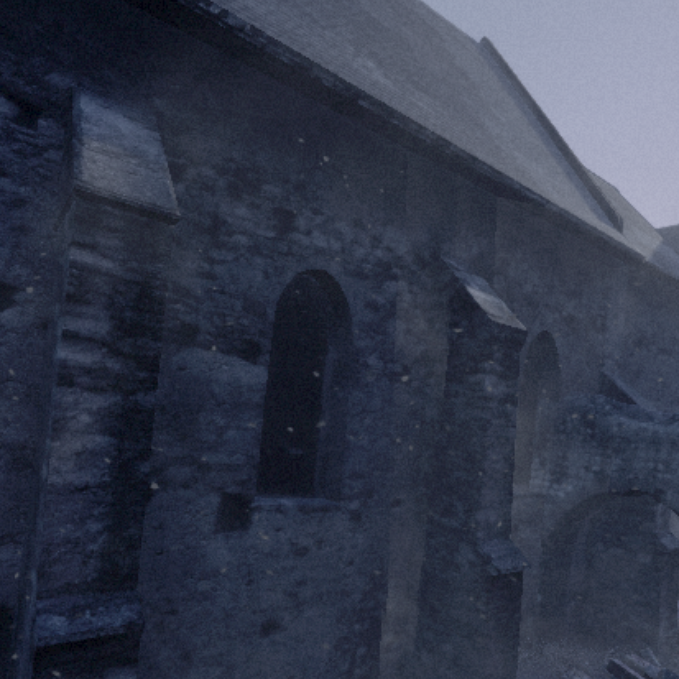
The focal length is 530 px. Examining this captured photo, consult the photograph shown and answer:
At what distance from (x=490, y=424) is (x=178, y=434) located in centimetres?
346

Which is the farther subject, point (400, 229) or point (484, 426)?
point (400, 229)

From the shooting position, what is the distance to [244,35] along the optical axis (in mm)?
5250

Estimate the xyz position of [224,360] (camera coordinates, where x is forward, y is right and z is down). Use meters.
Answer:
(5.50, -1.15, 0.25)

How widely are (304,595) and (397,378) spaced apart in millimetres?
2825

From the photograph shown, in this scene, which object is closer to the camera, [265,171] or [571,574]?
[265,171]

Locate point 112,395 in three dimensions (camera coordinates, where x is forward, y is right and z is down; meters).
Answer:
(3.79, -1.56, 0.41)

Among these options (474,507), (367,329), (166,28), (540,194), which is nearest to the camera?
(166,28)

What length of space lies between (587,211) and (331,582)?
7.96 meters

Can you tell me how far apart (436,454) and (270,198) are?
11.8 ft

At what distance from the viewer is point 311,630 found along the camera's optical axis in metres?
5.80

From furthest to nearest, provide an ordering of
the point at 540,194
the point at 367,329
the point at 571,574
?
the point at 571,574 > the point at 540,194 > the point at 367,329

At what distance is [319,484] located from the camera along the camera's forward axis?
21.1ft

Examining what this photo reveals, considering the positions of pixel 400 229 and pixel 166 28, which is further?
pixel 400 229

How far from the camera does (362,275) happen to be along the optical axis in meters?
6.50

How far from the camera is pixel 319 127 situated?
6.31 metres

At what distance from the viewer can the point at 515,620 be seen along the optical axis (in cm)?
567

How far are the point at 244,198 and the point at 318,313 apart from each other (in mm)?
1576

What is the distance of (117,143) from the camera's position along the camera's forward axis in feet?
14.7

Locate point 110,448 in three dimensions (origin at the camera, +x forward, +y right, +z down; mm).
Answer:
(3742, -1568, 773)

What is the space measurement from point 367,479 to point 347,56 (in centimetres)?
546

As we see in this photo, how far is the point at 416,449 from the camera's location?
22.3ft

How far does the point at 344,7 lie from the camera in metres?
8.84
